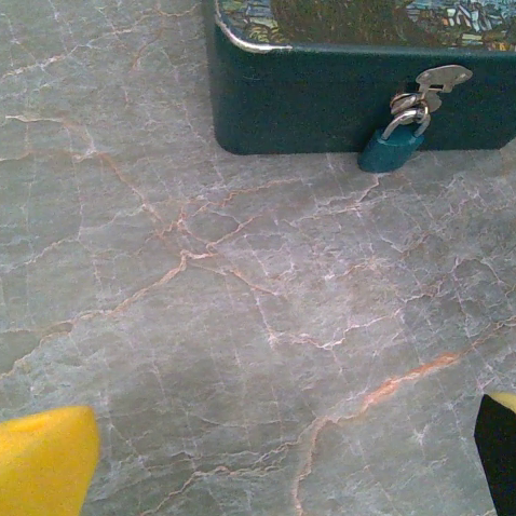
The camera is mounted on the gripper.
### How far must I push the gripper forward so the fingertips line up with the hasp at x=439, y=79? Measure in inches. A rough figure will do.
Approx. 4 inches.

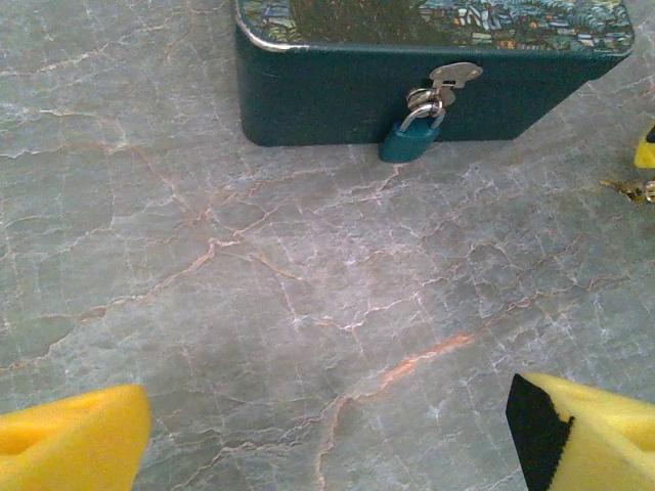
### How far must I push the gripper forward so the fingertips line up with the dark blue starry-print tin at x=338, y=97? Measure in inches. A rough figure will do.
Approx. 5 inches.

